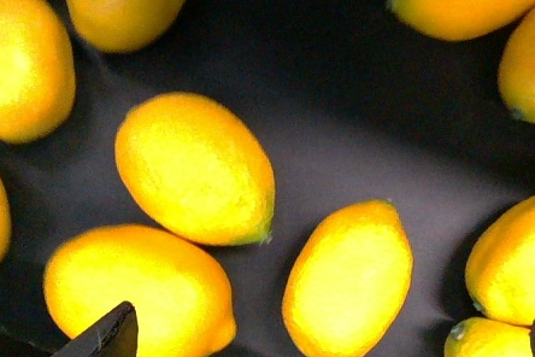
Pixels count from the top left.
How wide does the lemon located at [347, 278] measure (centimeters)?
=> 5.2
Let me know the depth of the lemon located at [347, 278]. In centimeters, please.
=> 20.9
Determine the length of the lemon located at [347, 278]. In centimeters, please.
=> 8.0
